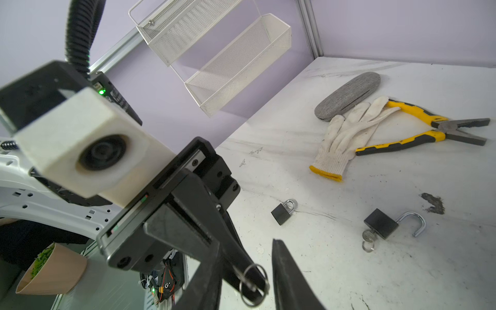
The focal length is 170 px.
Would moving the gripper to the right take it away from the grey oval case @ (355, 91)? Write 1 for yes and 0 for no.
0
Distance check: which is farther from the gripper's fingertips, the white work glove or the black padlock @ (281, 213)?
The white work glove.
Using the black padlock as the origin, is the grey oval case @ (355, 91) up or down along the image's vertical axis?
Up.
